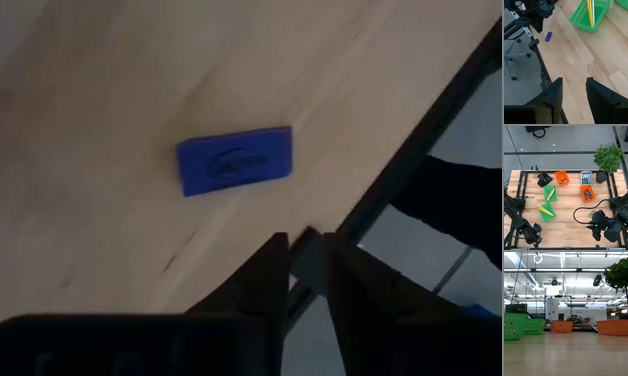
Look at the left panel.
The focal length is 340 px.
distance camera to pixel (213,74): 5 in
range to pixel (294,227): 7 in
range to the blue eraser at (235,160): 5 in
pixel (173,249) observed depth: 6 in
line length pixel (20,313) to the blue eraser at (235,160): 4 in
